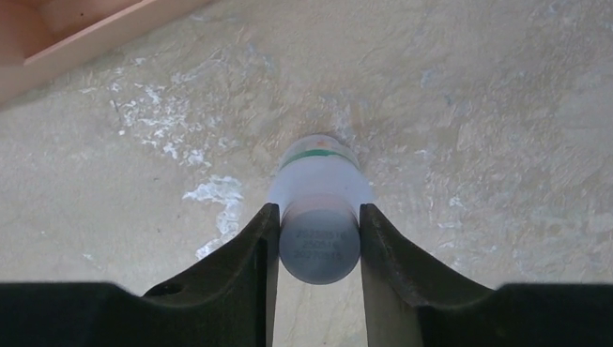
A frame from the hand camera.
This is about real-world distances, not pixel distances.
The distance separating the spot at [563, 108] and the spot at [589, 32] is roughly 0.043 m.
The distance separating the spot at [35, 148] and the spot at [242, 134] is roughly 0.115 m.
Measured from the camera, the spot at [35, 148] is 0.230 m away.
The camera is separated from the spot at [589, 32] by 0.217 m.
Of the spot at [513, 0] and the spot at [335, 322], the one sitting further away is the spot at [335, 322].
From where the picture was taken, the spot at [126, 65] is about 0.220 m away.
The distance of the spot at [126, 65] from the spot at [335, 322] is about 0.194 m.
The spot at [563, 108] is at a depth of 0.227 m.
